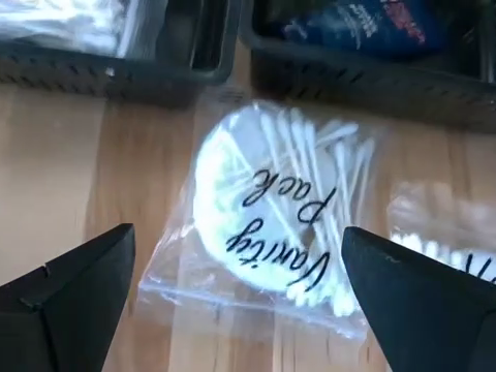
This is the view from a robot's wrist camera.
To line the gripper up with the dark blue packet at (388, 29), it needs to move 7cm to the right.
